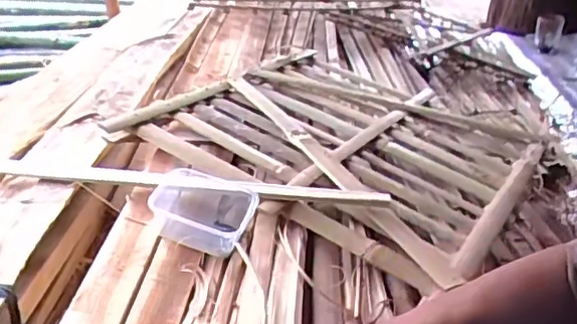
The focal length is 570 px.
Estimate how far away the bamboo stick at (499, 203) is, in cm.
75.1
